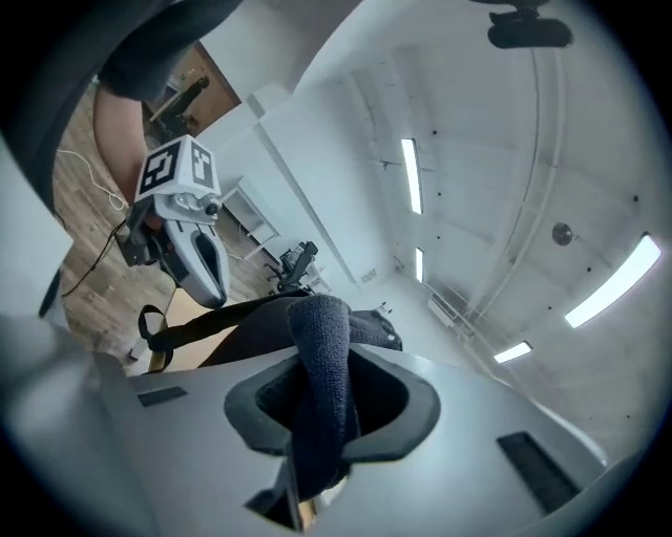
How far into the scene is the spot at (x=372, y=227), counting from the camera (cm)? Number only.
413
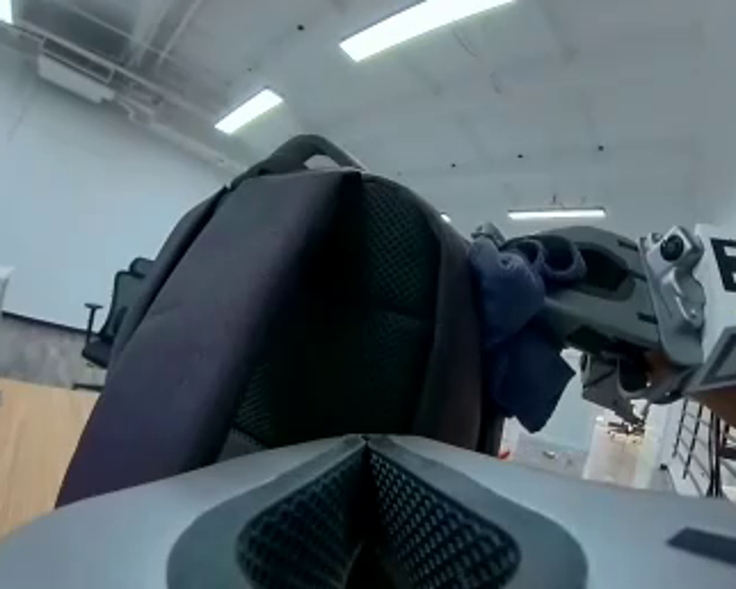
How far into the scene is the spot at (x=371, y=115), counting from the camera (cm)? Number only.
420
